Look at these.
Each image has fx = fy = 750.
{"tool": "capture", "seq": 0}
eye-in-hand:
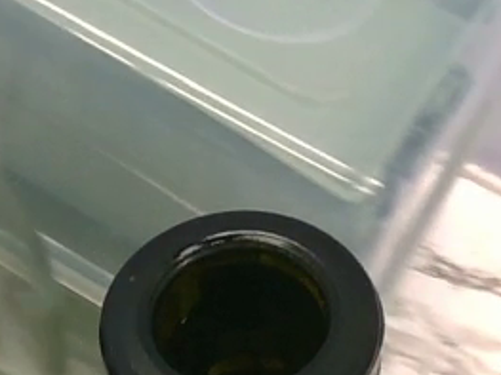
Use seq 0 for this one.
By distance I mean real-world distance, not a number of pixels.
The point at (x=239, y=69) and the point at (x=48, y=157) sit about 84 mm from each other.
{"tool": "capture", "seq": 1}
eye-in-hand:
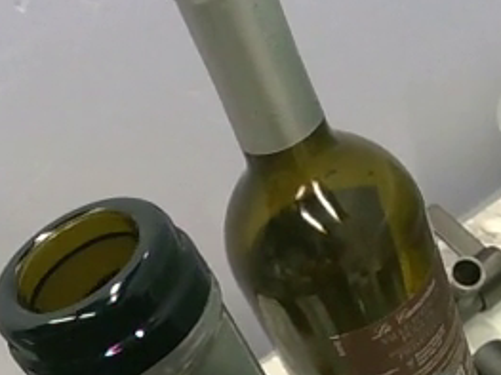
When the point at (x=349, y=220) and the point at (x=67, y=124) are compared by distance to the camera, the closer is the point at (x=349, y=220).
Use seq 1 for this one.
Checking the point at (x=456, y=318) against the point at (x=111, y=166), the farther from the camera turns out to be the point at (x=111, y=166).
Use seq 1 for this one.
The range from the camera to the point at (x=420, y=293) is 258 mm.
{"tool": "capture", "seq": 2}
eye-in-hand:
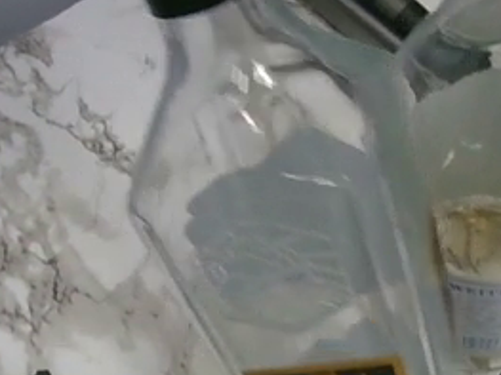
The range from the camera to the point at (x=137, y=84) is 485 mm.
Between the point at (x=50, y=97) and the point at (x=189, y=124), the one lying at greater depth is the point at (x=50, y=97).
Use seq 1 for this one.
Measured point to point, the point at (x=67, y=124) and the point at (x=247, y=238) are 186 mm apart.
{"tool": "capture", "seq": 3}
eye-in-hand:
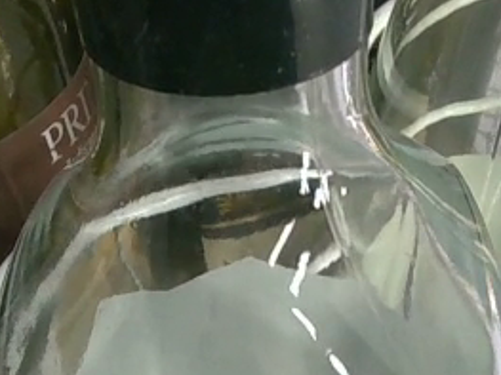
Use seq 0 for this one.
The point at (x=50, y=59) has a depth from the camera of 231 mm.
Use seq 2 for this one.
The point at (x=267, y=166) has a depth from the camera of 163 mm.
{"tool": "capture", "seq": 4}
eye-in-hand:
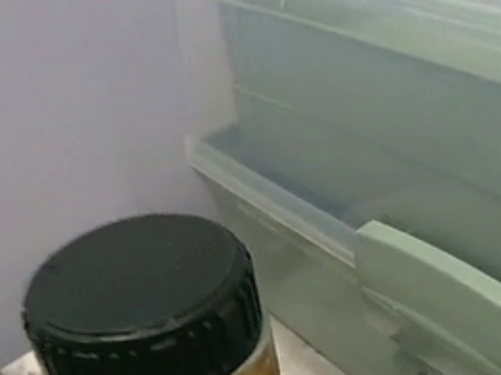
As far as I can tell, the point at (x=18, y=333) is 514 mm from the camera.
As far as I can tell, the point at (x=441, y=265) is 265 mm from the camera.
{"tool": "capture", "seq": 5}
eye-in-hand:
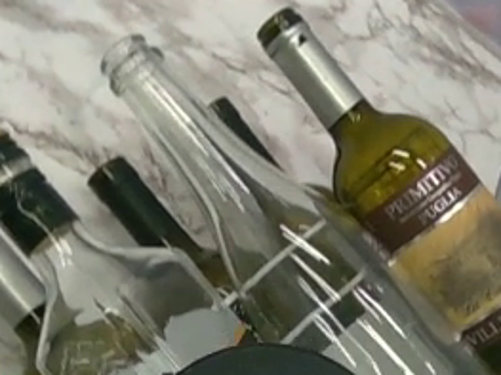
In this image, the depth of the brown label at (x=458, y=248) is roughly 402 mm.
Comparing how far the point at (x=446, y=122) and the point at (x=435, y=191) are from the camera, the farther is the point at (x=446, y=122).
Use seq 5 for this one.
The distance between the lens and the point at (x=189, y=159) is 394 mm.
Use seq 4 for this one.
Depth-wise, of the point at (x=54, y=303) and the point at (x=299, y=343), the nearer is the point at (x=54, y=303).
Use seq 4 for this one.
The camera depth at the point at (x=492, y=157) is 256 mm.
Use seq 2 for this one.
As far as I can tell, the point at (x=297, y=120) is 160 mm from the camera.
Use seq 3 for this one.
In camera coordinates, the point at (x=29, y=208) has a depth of 148 mm.
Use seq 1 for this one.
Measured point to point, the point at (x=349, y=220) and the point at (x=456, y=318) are 75 mm apart.
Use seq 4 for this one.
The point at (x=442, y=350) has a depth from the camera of 285 mm.
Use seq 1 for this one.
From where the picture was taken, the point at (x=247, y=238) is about 259 mm away.
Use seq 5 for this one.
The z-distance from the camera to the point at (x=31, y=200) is 326 mm.
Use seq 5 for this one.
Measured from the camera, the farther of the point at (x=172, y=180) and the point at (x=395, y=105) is the point at (x=395, y=105).
